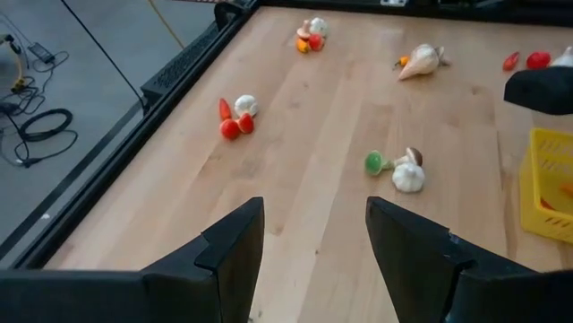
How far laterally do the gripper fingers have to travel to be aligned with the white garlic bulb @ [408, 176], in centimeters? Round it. right 13
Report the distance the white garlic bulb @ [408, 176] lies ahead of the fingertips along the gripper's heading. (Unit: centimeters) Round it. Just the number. 22
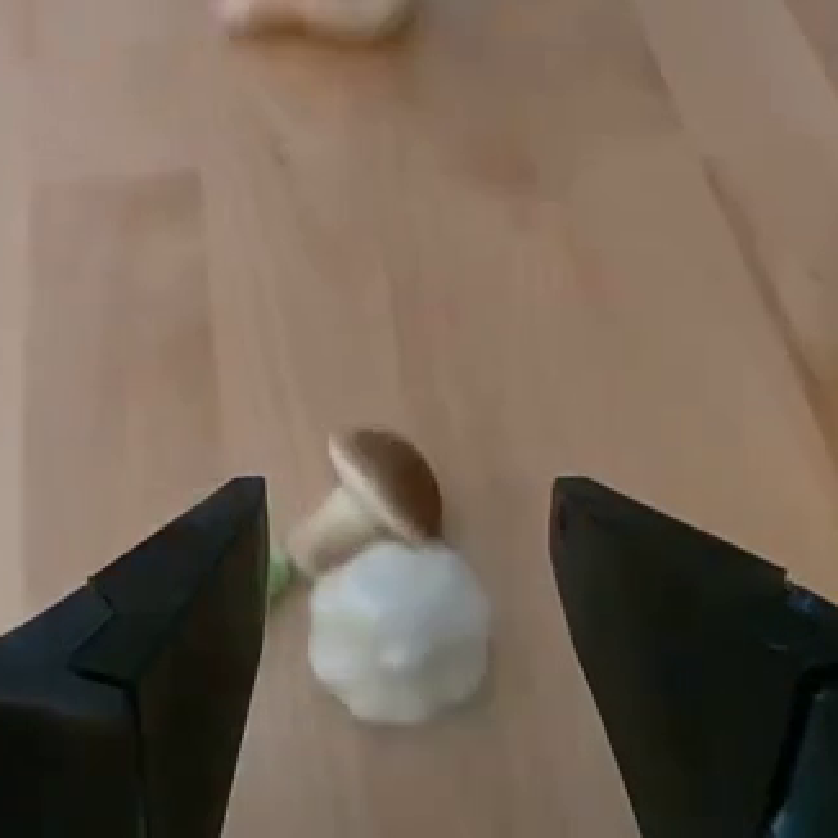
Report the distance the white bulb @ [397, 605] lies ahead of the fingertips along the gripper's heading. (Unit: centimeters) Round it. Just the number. 3
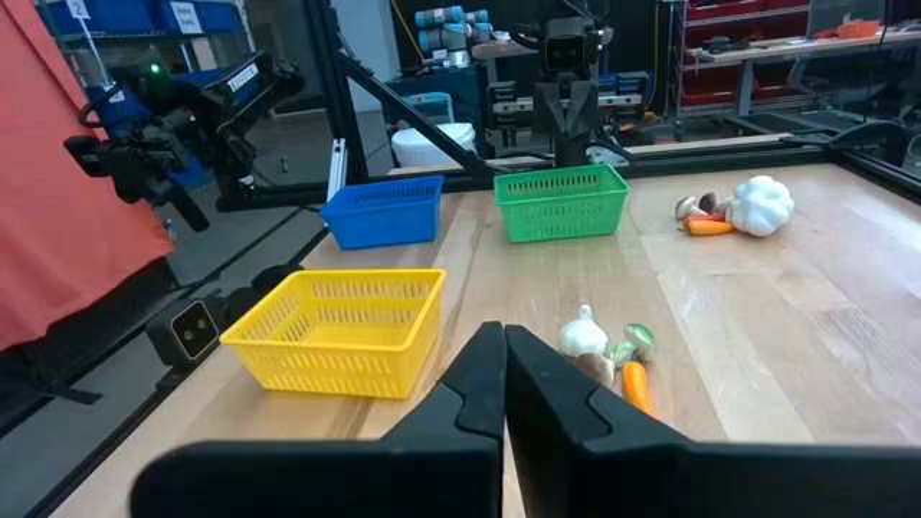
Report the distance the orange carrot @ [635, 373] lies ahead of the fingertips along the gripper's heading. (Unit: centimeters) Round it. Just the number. 18
